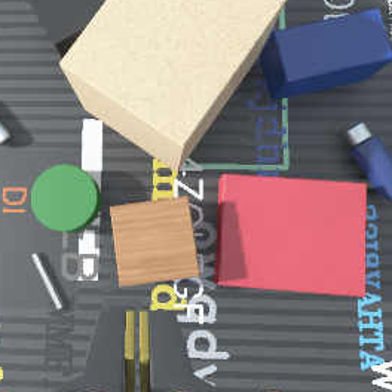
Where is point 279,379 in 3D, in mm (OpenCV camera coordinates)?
(52, 116, 323)

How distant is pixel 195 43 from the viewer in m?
0.247

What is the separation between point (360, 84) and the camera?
34.6 centimetres

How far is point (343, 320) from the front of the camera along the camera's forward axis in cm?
33.0

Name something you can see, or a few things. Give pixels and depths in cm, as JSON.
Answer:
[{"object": "box", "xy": [171, 45], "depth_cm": 24.6}, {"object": "cube", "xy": [67, 0], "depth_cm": 28.9}, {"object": "plug", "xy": [376, 162], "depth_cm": 32.2}, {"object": "block", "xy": [154, 241], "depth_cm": 27.9}, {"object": "cylinder", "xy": [66, 198], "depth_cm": 30.1}]

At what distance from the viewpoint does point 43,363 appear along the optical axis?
1.024ft

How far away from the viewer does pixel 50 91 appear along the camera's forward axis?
0.329 metres

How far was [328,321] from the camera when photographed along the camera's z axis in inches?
12.95

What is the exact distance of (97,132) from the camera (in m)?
0.329

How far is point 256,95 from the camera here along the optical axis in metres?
0.340
